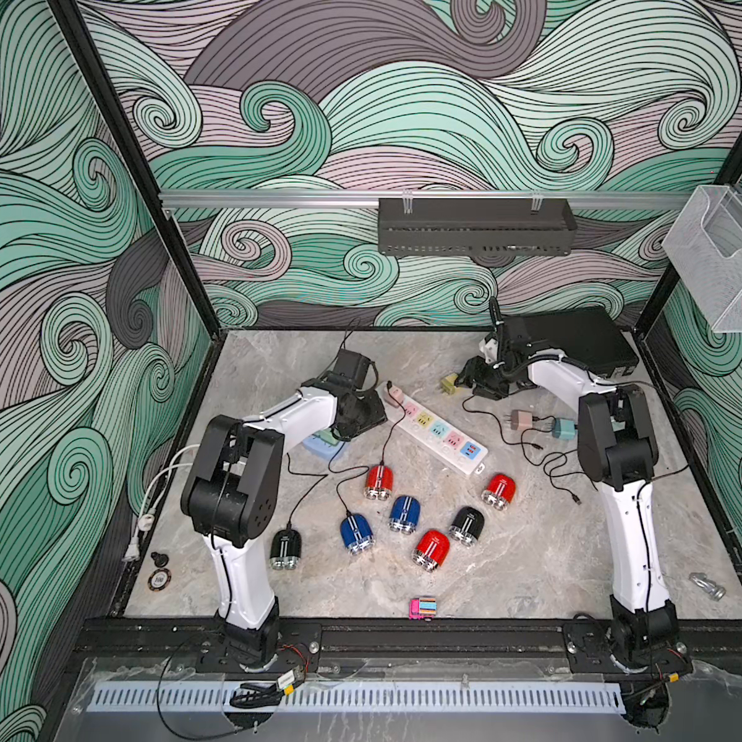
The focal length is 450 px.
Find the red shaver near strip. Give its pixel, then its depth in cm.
(379, 479), 91.9 cm
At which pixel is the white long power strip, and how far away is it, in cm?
(431, 434), 98.9 cm
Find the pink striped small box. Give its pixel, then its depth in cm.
(419, 608), 76.5 cm
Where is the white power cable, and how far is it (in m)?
(144, 522), 0.918 m
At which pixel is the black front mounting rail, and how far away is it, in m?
(454, 647), 0.762 m
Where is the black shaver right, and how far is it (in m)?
(467, 523), 0.860 m
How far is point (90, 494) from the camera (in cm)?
80.2
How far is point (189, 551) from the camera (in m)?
0.855
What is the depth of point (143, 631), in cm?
78.1
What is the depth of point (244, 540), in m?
0.535
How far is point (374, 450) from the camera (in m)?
0.996
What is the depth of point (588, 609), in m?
0.794
